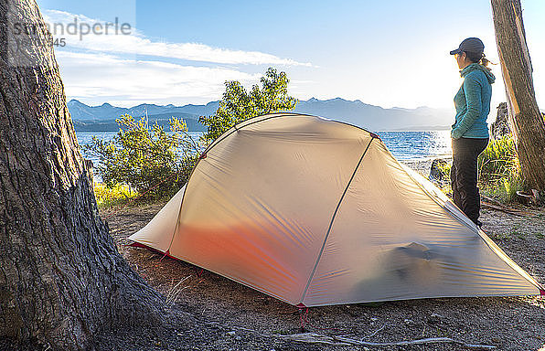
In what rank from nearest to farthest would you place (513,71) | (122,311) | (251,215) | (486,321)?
(122,311) < (486,321) < (251,215) < (513,71)

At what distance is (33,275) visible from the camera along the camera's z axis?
203cm

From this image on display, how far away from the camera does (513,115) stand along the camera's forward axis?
24.2ft

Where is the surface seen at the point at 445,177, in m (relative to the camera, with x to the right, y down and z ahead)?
(4.71, 0.06, 11.16)

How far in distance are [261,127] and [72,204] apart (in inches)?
91.0

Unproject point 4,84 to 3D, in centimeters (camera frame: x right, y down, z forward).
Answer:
(-129, -44, 197)

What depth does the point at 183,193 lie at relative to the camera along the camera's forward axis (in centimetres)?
450

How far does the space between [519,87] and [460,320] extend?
5.72 metres

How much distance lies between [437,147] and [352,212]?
2656 inches

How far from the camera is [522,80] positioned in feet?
23.8

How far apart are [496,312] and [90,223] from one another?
310 cm

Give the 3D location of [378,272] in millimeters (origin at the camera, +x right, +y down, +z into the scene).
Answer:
(858, 791, 3338)

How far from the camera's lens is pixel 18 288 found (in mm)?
2020

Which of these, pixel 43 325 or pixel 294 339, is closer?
pixel 43 325

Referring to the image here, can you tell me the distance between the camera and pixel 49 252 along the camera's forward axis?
2.07 m

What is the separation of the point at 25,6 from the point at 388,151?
3.01 meters

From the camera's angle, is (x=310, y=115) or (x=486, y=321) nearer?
(x=486, y=321)

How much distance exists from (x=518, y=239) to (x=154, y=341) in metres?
4.94

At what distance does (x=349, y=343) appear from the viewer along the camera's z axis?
278cm

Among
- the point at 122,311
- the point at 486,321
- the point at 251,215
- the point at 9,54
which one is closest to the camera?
the point at 9,54

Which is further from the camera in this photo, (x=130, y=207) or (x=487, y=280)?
(x=130, y=207)

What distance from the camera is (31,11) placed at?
2152 mm

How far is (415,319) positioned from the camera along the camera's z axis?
124 inches
